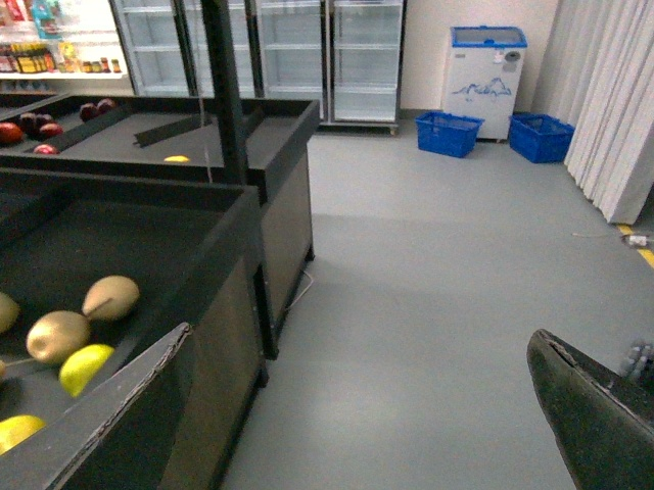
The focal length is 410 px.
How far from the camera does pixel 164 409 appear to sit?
8.4 centimetres

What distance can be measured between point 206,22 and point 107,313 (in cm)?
61.9

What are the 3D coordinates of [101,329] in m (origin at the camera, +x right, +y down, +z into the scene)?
(-0.395, 0.139, 0.707)

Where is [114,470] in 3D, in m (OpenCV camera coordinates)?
(-0.037, 0.038, 0.069)

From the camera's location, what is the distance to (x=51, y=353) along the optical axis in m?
0.628

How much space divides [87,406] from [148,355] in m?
0.015

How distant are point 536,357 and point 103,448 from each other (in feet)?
0.303

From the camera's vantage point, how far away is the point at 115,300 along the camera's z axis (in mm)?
714

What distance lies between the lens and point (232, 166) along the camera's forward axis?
100.3cm

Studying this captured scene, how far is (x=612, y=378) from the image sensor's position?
7.9 cm

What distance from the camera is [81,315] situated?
69.3cm

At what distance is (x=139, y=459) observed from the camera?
0.252ft

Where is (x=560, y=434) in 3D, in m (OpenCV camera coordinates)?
(0.051, 0.040, 0.088)

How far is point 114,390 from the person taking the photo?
74mm

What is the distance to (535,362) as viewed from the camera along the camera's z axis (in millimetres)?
97
